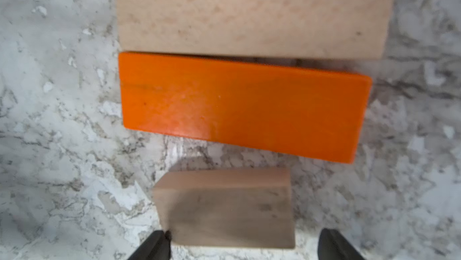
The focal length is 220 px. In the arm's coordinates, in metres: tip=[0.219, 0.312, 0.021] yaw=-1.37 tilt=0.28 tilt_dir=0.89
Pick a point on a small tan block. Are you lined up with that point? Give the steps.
Small tan block: pixel (225, 206)
Where the gripper would land: (240, 245)
Error right in the picture ≈ -0.005 m
Error up in the picture ≈ 0.018 m
Picture right, in the arm's axes = (cos(yaw), sin(yaw)) = (cos(-1.37), sin(-1.37)) = (0.199, -0.980)
Picture up, in the arm's axes = (-sin(yaw), cos(yaw)) = (0.980, 0.199)
Move = error right × picture right + error up × picture up = -0.005 × (0.199, -0.980) + 0.018 × (0.980, 0.199) = (0.017, 0.008) m
New position = tip + move = (0.219, 0.312) + (0.017, 0.008) = (0.236, 0.320) m
Length of the move = √(0.017² + 0.008²) = 0.019 m
Lined up (within 0.02 m)? 0.019 < 0.02, so yes
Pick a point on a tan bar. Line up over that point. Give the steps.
Tan bar: pixel (253, 1)
Where the gripper would land: (240, 245)
Error right in the picture ≈ 0.004 m
Error up in the picture ≈ 0.088 m
Picture right, in the arm's axes = (cos(yaw), sin(yaw)) = (cos(-1.37), sin(-1.37)) = (0.199, -0.980)
Picture up, in the arm's axes = (-sin(yaw), cos(yaw)) = (0.980, 0.199)
Move = error right × picture right + error up × picture up = 0.004 × (0.199, -0.980) + 0.088 × (0.980, 0.199) = (0.087, 0.014) m
New position = tip + move = (0.219, 0.312) + (0.087, 0.014) = (0.306, 0.326) m
Length of the move = √(0.087² + 0.014²) = 0.088 m
Already lined up (within 0.02 m)? 0.088 ≥ 0.02, so no
